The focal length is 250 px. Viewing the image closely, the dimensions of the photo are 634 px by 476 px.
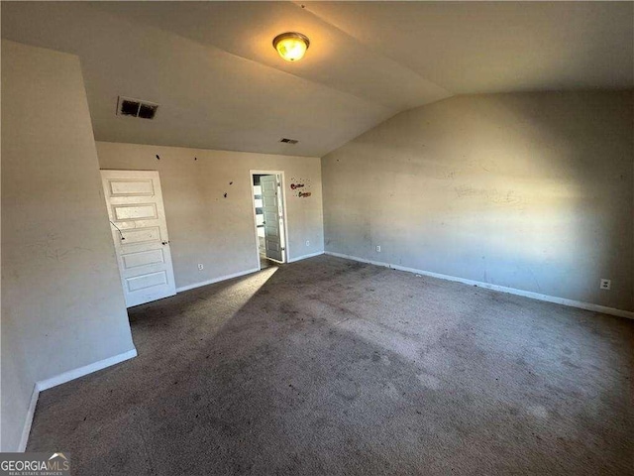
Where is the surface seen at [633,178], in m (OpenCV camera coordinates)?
(3.35, -0.62, 2.67)

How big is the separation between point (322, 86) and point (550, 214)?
10.8 ft

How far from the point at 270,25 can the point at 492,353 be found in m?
3.40

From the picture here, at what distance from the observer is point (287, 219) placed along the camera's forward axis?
5547 millimetres

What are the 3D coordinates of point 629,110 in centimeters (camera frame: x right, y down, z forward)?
(323, -132, 262)

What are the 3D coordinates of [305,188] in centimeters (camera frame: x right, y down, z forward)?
(-26, -112, 579)

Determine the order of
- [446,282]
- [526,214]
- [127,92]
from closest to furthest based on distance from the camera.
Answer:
[127,92]
[526,214]
[446,282]

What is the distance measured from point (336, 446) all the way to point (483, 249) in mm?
3486

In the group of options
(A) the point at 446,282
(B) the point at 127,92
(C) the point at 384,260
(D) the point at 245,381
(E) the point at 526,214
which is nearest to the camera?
(D) the point at 245,381

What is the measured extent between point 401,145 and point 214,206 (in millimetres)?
3461

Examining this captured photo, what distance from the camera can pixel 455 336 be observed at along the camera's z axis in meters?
2.64

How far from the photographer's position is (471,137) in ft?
12.0

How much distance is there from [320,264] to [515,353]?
363 centimetres

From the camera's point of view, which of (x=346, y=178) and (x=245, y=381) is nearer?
(x=245, y=381)

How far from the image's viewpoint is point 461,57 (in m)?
2.34

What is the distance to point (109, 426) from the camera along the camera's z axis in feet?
5.70

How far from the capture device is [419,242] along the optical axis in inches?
178

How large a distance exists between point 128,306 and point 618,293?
619cm

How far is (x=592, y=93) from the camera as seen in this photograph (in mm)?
2773

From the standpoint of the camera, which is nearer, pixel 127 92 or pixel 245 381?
pixel 245 381

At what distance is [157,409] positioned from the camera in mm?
1865

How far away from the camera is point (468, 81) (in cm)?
300

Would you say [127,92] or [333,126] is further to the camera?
[333,126]
